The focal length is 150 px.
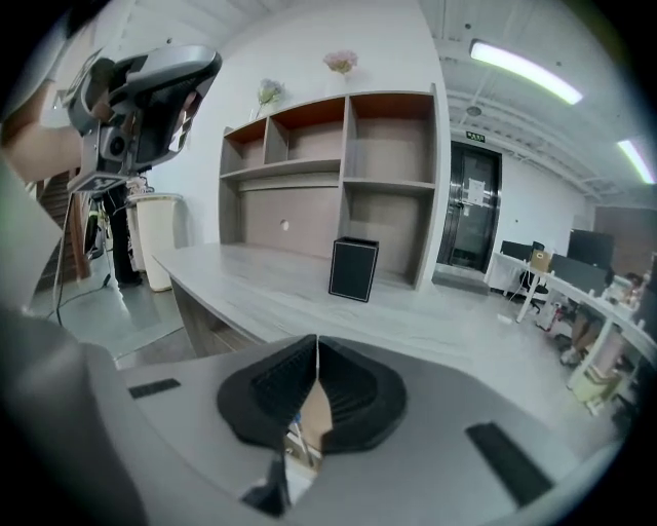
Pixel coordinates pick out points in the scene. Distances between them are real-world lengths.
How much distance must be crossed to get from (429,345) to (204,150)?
1568mm

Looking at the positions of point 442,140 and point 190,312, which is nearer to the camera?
point 442,140

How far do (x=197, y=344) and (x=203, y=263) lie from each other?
1.710ft

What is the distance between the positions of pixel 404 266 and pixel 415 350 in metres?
0.38

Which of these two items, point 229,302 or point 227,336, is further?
point 227,336

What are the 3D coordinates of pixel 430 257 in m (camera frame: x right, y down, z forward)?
(0.379, -0.019, 0.482)

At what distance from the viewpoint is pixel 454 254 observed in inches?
94.90

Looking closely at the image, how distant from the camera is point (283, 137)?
1.776ft

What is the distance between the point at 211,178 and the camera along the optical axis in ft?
2.78

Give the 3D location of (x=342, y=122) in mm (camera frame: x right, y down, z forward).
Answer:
(72, -531, 465)

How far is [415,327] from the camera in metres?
0.24

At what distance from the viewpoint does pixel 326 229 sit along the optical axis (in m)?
0.60

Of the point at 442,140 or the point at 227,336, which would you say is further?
the point at 227,336

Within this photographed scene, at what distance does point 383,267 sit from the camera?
1.792 feet

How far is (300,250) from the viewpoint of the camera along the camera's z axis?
681 mm

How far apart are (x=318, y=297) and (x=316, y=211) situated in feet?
1.30

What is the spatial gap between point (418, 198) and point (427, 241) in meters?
0.17

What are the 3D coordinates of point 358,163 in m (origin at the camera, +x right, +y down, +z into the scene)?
(0.126, -0.351, 0.487)

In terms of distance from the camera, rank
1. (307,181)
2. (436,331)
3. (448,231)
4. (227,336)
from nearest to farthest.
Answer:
1. (436,331)
2. (307,181)
3. (227,336)
4. (448,231)

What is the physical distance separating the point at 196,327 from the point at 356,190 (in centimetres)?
95.3

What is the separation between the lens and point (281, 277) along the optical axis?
15.76 inches

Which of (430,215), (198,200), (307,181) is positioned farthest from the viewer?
(198,200)

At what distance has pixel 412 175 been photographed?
1.404 feet
